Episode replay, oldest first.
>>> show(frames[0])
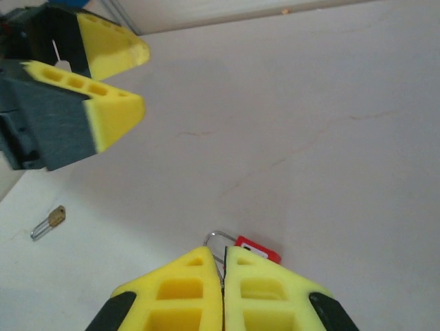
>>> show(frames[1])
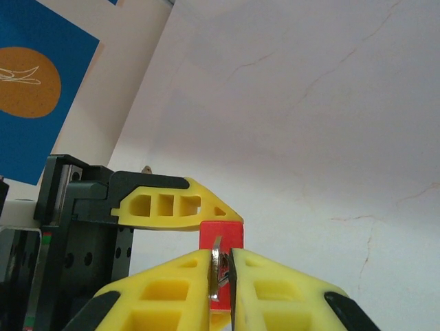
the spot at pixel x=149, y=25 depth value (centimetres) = 78.9
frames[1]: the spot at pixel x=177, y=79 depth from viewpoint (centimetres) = 59.0
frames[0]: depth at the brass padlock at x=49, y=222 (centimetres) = 46.8
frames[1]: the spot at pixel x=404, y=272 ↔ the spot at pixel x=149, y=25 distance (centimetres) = 84.1
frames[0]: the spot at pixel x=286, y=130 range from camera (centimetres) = 35.5
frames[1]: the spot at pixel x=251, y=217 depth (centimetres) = 31.4
